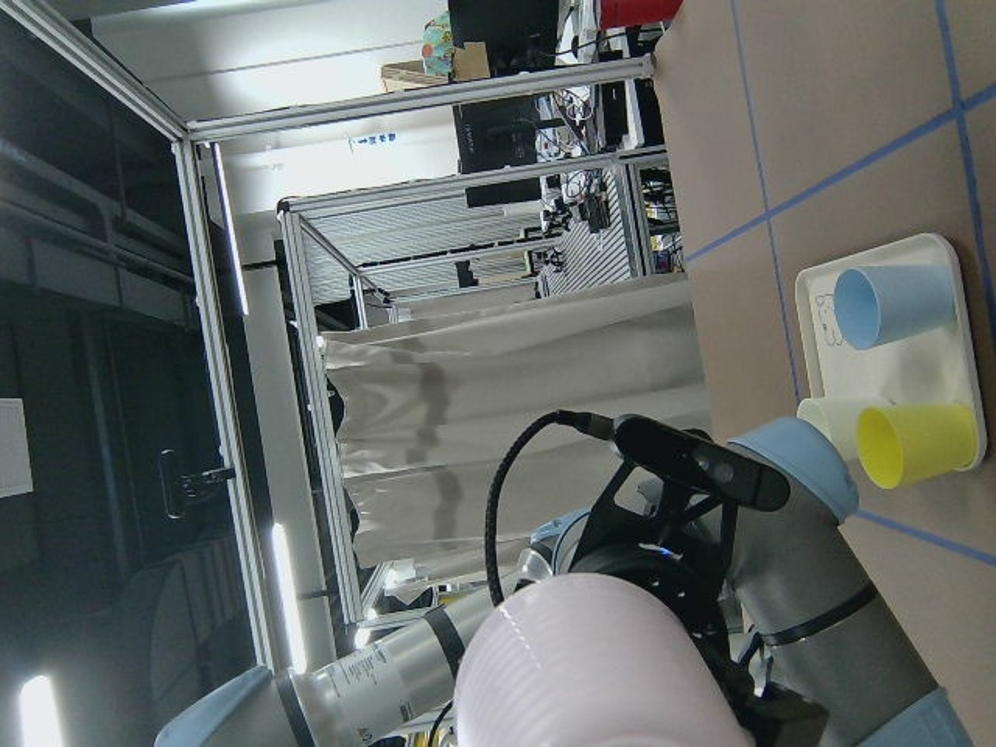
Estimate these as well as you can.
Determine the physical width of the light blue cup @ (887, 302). Around 65 mm across.
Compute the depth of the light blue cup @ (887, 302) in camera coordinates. Roughly 621 mm from the viewpoint.
